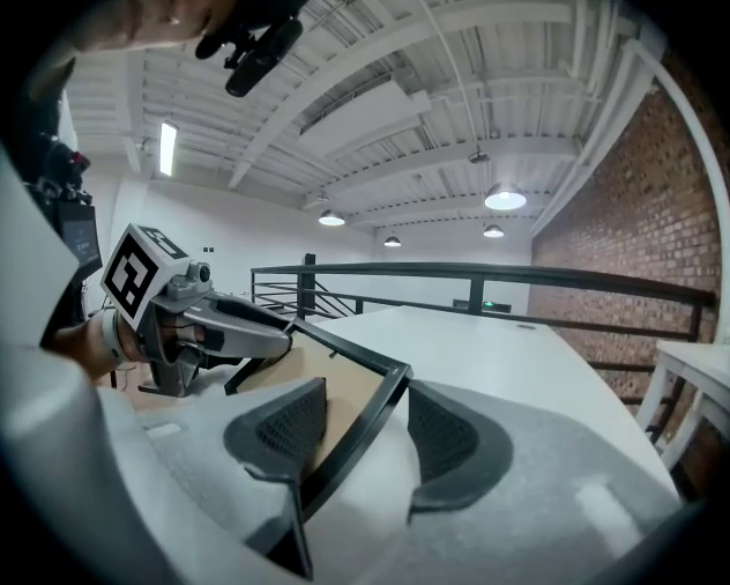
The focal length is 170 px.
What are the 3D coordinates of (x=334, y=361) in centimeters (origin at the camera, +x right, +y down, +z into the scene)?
(-2.4, 5.4, 13.2)

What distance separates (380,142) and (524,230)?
490.9cm

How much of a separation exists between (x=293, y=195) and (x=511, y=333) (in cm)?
486.8

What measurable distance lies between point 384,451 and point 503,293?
6.214 metres

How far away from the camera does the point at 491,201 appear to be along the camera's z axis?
176.4cm

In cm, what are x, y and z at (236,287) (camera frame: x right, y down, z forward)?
(-273.6, -10.9, 323.0)

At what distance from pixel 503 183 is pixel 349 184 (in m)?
2.740

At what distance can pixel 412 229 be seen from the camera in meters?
5.742

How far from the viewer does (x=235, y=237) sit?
3.095m

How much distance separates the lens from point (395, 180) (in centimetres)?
335.6

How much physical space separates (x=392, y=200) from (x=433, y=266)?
4.240m

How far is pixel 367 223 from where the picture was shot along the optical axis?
19.613 ft

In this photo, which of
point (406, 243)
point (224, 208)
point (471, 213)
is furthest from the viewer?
point (406, 243)

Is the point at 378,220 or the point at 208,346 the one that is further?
the point at 378,220

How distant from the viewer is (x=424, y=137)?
2018 mm

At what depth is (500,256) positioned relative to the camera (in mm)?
4439

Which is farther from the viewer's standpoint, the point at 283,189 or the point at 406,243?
the point at 406,243

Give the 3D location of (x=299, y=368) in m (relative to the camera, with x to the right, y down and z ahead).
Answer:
(-0.056, 0.065, 0.139)

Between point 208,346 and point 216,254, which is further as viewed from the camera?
point 216,254

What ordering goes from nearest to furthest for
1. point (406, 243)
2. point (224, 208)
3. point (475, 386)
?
point (475, 386)
point (224, 208)
point (406, 243)

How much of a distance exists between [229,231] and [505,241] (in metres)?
7.204

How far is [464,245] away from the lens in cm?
499.6

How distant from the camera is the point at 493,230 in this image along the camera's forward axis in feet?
11.953
